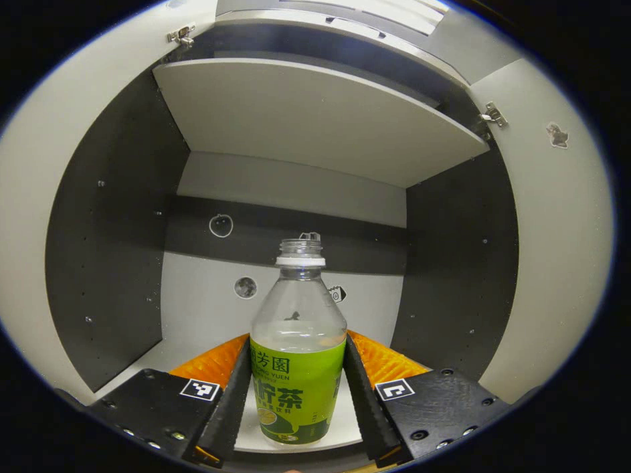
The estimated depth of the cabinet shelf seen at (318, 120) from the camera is 258 mm.
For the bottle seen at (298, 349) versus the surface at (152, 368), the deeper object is the surface at (152, 368).
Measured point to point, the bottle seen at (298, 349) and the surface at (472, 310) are 287 mm apart.
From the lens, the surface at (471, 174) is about 272 mm away.
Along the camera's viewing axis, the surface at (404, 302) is 411 mm out.
